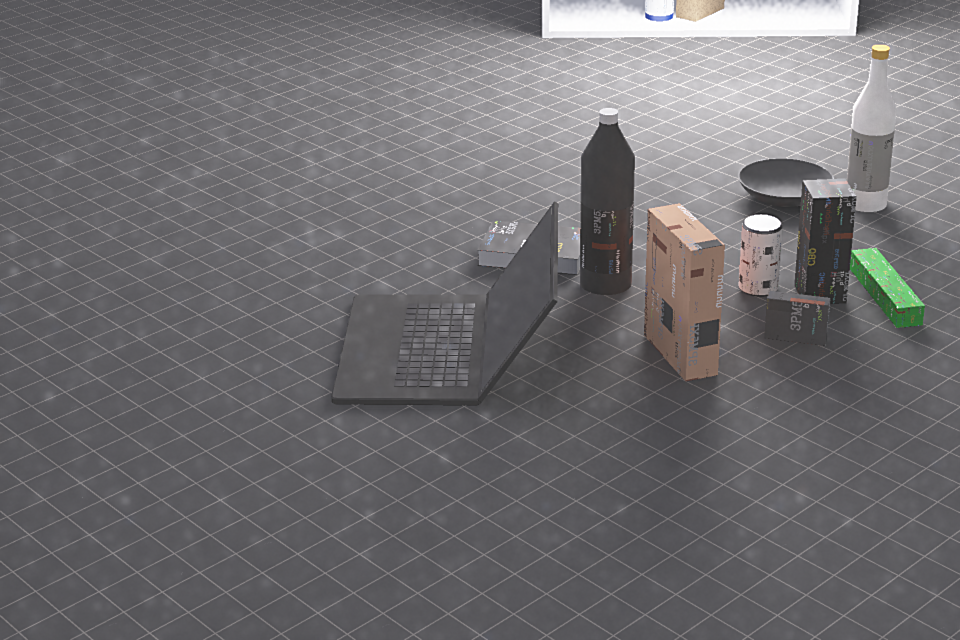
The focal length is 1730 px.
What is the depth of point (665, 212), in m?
2.656
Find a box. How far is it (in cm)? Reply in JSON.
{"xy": [683, 291], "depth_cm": 259.5}
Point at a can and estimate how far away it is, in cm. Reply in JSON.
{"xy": [760, 255], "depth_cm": 284.4}
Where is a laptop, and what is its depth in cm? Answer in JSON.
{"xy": [448, 334], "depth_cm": 276.9}
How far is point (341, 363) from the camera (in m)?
2.695
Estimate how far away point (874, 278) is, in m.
2.855
